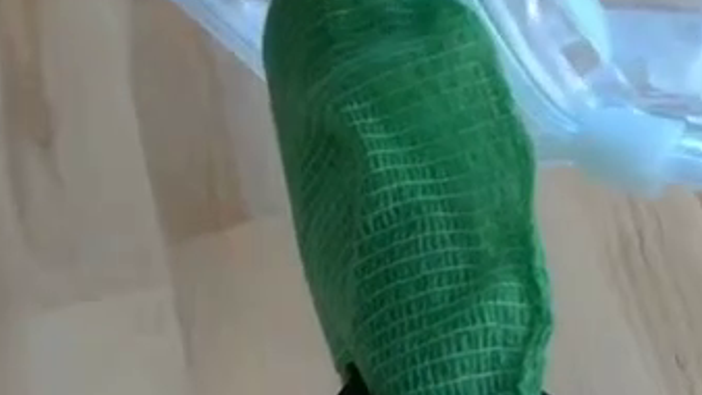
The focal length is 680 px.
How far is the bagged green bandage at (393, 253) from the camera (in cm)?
9.4
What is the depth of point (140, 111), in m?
0.231
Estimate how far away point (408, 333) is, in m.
0.080
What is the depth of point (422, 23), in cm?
9.7
